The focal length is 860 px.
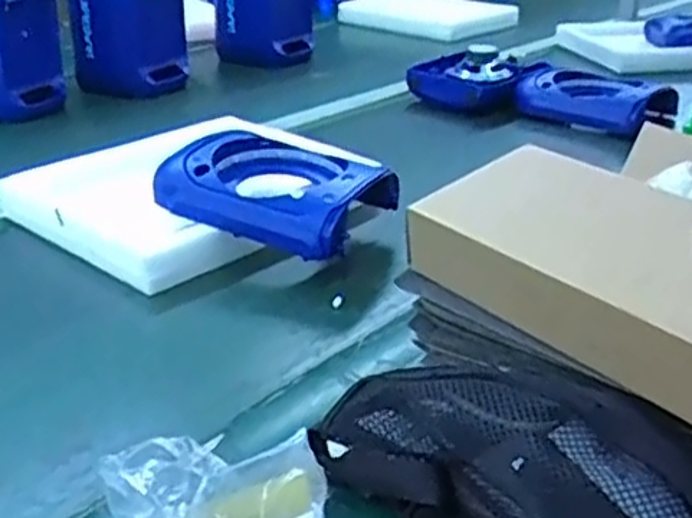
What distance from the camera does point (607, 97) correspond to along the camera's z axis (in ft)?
3.982

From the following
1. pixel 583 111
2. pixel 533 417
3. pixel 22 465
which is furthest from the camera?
pixel 583 111

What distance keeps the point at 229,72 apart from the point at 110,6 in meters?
0.321

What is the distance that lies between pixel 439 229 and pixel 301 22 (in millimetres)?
1030

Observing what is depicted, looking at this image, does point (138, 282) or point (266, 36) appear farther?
point (266, 36)

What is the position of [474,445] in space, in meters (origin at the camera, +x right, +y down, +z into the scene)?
(0.076, 0.110, 0.507)

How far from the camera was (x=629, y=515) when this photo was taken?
0.435 m

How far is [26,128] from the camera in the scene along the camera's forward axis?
127.4 centimetres

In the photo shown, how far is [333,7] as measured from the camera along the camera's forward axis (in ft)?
6.283

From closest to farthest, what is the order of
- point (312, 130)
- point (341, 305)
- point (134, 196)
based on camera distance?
point (341, 305)
point (134, 196)
point (312, 130)

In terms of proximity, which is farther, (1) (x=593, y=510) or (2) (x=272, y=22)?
(2) (x=272, y=22)

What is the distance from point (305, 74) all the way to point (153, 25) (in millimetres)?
316

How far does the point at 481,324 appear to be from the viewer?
1.851ft

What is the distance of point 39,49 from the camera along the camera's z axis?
1.232 metres

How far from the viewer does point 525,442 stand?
1.614 ft

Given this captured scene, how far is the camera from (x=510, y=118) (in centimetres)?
127.9

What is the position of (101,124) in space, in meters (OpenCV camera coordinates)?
(-0.389, -0.214, 1.370)

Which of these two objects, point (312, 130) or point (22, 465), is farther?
point (312, 130)

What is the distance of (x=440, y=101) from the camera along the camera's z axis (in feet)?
4.337

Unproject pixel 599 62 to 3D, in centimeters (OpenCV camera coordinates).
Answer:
(46.1, -35.8, 154.1)

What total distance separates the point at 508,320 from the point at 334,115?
905 mm

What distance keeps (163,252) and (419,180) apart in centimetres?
67.9

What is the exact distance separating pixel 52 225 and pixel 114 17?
53.0 centimetres
